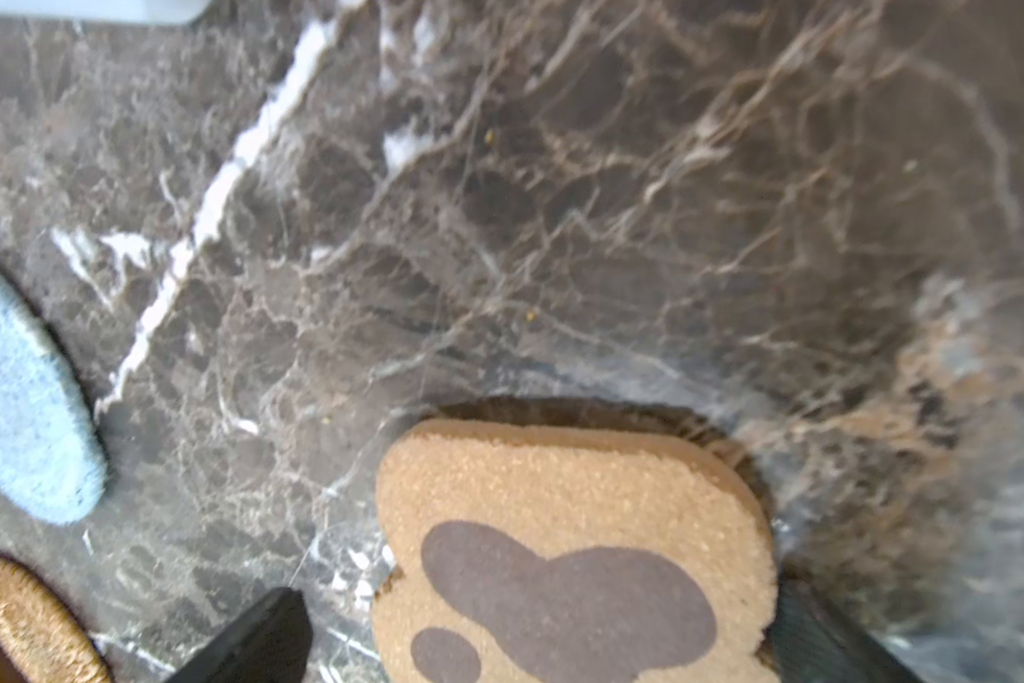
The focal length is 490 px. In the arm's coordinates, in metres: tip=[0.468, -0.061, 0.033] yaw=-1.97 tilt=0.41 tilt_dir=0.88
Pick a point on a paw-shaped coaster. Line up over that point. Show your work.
Paw-shaped coaster: pixel (572, 614)
Spot straight below the gripper: (554, 572)
Error right in the image: about 0.004 m
Error up in the image: about -0.010 m
Image right, in the arm's axes = (cos(yaw), sin(yaw)) = (cos(-1.97), sin(-1.97)) = (-0.389, -0.921)
Image up, in the arm's axes = (-sin(yaw), cos(yaw)) = (0.921, -0.389)
Move = error right * image right + error up * image up = 0.004 * (-0.389, -0.921) + (-0.010) * (0.921, -0.389) = (-0.011, 0.000) m
Target = tip + move = (0.468, -0.061) + (-0.011, 0.000) = (0.457, -0.061) m
Length of the move = sqrt((-0.011)^2 + 0.000^2) = 0.011 m
Lined up already (within 0.02 m)? 0.011 < 0.02, so yes
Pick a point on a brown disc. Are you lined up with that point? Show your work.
Brown disc: pixel (38, 632)
Spot straight below the gripper: (554, 572)
Error right in the image: about -0.288 m
Error up in the image: about -0.145 m
Image right, in the arm's axes = (cos(yaw), sin(yaw)) = (cos(-1.97), sin(-1.97)) = (-0.389, -0.921)
Image up, in the arm's axes = (-sin(yaw), cos(yaw)) = (0.921, -0.389)
Move = error right * image right + error up * image up = -0.288 * (-0.389, -0.921) + (-0.145) * (0.921, -0.389) = (-0.022, 0.322) m
Target = tip + move = (0.468, -0.061) + (-0.022, 0.322) = (0.446, 0.261) m
Length of the move = sqrt((-0.022)^2 + 0.322^2) = 0.323 m
Lined up (within 0.02 m)? 0.323 >= 0.02, so no
